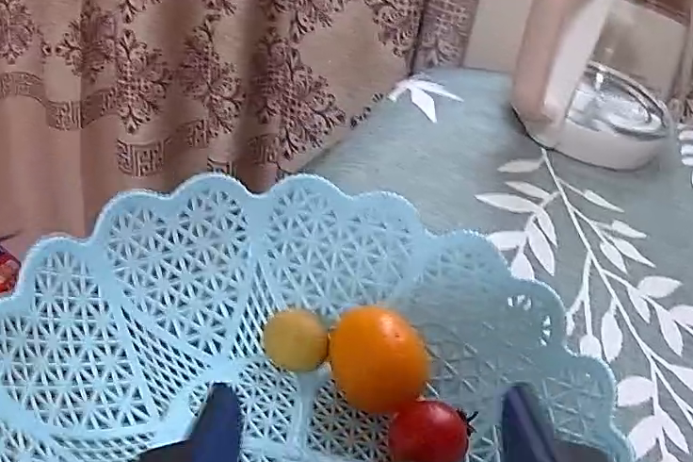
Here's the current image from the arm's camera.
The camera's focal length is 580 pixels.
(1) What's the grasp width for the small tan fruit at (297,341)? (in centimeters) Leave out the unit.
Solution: 2.7
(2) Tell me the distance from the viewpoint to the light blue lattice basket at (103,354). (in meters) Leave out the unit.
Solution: 0.202
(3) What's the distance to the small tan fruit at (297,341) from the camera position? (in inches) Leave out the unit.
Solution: 9.1
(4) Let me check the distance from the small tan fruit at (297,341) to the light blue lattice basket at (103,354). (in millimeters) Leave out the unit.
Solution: 78
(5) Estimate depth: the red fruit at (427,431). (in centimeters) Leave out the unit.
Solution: 20.2
